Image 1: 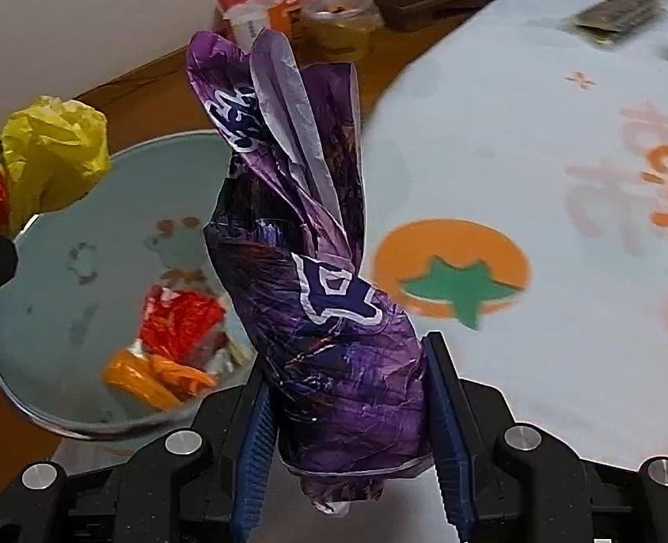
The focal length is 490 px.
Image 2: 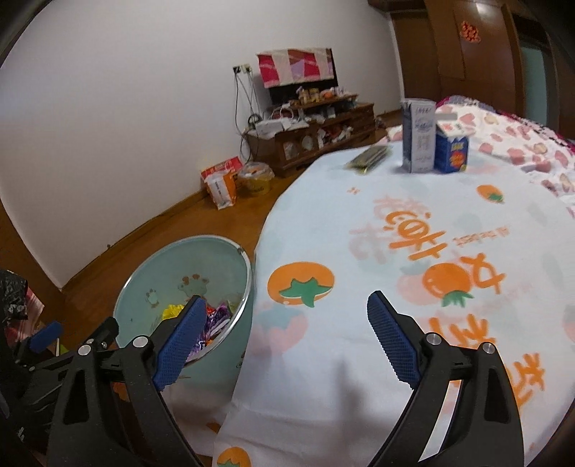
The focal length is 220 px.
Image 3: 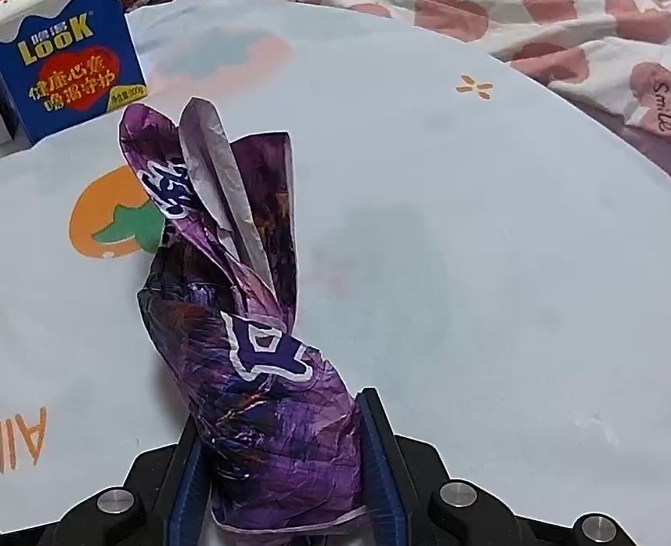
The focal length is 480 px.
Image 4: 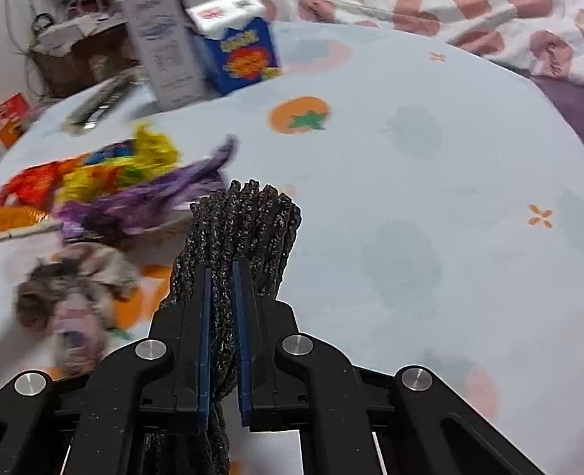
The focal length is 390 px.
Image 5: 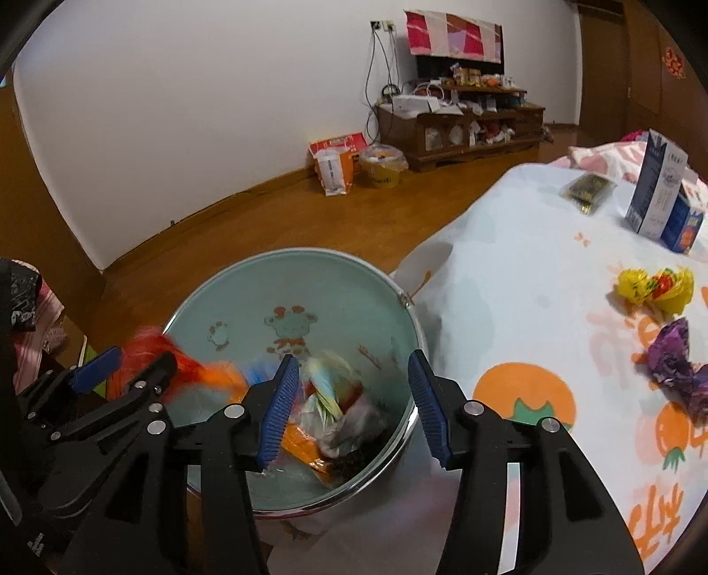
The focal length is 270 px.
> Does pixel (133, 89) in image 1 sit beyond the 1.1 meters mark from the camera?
yes
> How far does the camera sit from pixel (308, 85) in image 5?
~1.365 meters
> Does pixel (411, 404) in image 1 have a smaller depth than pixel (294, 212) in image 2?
yes
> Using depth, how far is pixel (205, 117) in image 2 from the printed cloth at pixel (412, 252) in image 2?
~1.953 meters
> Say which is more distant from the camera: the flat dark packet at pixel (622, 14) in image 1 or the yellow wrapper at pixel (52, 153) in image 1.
the flat dark packet
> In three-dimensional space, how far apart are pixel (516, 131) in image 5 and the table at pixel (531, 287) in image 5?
~2.313 meters
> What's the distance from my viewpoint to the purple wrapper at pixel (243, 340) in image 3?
~0.104 meters
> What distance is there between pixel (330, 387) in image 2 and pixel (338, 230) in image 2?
~0.178 meters
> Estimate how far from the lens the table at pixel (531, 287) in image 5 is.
~0.161 meters
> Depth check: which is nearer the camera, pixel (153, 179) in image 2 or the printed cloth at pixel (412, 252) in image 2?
the printed cloth at pixel (412, 252) in image 2
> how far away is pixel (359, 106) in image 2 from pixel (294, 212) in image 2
~2.354 meters
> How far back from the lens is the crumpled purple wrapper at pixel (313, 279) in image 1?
~0.107 meters
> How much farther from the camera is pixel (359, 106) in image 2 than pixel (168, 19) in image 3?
1.738 meters
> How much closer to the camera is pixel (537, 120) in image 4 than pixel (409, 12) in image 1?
1.307 meters
